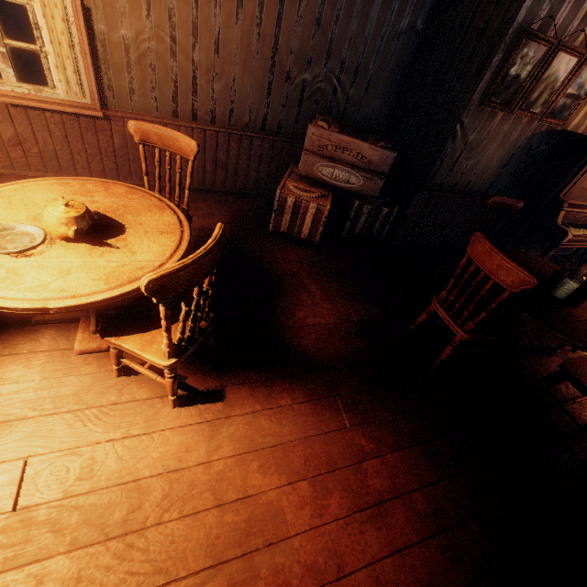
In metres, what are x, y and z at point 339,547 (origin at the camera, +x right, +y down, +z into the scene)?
(0.27, 1.45, 1.68)

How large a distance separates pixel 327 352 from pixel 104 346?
178cm

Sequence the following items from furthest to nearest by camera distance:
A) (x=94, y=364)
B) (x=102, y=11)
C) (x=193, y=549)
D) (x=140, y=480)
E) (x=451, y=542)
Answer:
(x=102, y=11)
(x=94, y=364)
(x=451, y=542)
(x=140, y=480)
(x=193, y=549)

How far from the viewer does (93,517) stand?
5.03 ft

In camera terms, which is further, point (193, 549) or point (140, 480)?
point (140, 480)

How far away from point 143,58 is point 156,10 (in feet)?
1.45

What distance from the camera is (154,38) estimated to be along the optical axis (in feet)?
10.0

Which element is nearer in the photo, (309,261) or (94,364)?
(94,364)

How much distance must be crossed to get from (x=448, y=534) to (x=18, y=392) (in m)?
2.87

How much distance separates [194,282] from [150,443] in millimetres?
1159

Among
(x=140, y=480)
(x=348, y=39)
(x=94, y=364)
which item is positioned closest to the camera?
(x=140, y=480)

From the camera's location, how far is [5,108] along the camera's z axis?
3076 millimetres

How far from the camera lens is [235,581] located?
4.88 feet

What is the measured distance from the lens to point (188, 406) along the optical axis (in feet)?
6.70

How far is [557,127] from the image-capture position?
12.5 feet

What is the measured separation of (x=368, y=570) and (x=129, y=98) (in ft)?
15.5

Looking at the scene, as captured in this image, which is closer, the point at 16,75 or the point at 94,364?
the point at 94,364

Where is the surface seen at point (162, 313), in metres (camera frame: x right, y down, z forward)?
(-0.61, 0.09, 1.37)

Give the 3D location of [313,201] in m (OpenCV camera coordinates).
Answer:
(0.24, -1.10, 3.50)

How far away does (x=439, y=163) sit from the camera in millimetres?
3684

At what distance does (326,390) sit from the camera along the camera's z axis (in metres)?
2.39

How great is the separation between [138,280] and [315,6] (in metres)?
3.66

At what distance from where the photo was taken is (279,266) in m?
3.40
